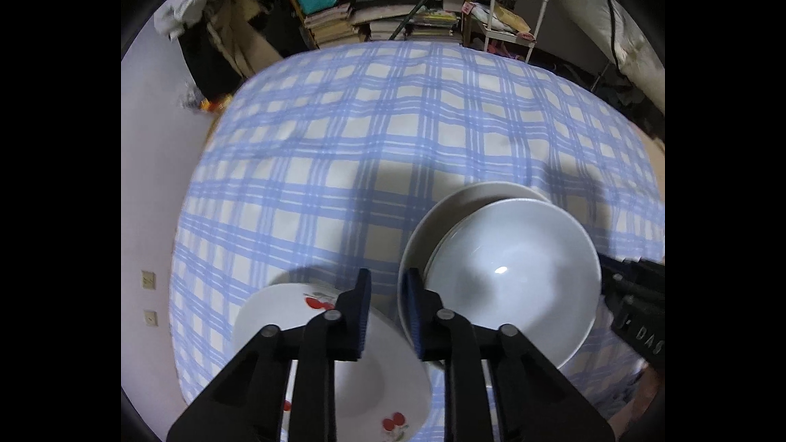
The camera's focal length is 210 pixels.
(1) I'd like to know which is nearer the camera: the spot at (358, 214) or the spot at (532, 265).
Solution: the spot at (532, 265)
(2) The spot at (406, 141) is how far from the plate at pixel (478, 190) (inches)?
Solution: about 4 in
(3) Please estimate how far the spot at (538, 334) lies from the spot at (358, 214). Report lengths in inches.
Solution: about 7 in
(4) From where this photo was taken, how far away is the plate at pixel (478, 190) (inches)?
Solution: about 5 in
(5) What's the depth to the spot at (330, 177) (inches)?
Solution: about 7 in
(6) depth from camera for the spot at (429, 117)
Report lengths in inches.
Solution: about 8 in
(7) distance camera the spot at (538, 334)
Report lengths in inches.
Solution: about 5 in
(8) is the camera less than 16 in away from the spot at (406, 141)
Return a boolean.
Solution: true
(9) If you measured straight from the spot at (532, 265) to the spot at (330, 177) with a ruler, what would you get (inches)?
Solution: about 7 in
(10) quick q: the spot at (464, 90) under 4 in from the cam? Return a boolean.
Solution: false
